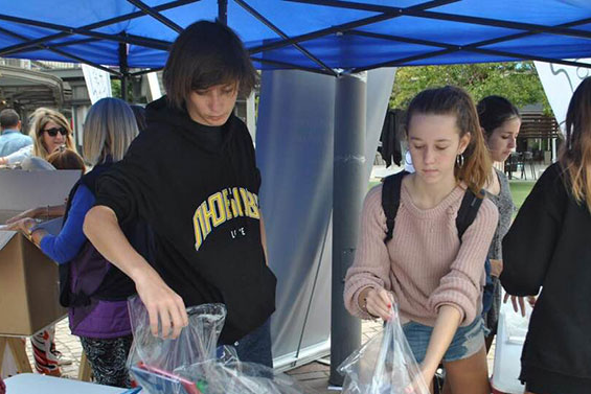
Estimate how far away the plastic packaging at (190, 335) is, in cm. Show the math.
Edges: (128, 311), (226, 311)
Physical size ~ 20.4 cm
Apparent size = 226 - 128 = 98 px
Focal length ~ 570 px
Depth = focal length * physical size / apparent size = 570 * 20.4 / 98 = 118.7 cm
